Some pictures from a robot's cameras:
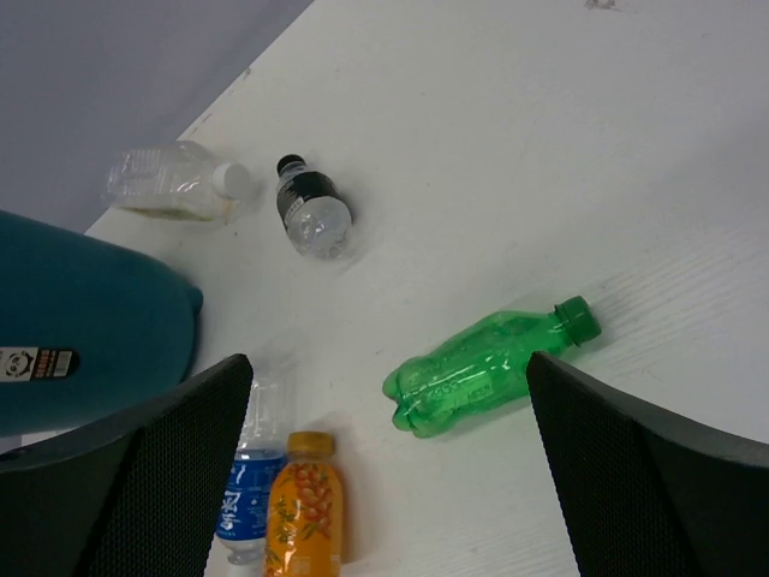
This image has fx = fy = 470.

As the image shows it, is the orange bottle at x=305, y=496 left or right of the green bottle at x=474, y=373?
Left

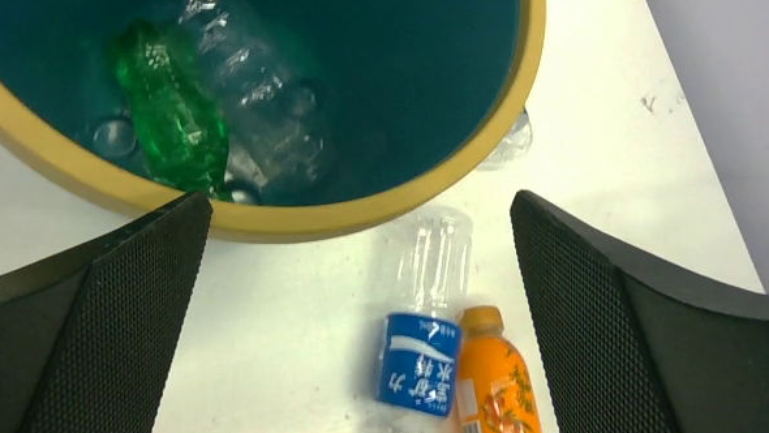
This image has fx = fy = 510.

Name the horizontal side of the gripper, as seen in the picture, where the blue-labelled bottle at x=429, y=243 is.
Right

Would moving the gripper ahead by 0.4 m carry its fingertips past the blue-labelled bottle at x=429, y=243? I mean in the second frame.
Yes

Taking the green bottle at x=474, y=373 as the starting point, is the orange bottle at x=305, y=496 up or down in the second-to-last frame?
Down

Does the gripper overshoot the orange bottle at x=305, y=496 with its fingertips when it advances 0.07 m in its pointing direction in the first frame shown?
Yes

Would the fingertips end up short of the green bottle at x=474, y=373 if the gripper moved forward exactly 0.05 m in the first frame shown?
Yes

